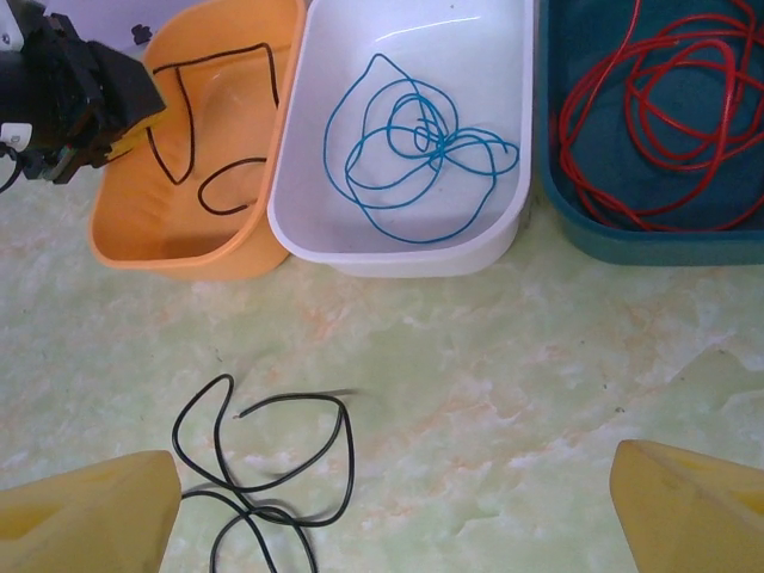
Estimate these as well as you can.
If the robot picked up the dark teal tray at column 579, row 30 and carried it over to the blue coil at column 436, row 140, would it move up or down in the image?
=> down
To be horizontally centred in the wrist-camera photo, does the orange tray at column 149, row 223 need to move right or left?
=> right
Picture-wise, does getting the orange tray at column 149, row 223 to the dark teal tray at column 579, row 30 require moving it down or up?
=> up
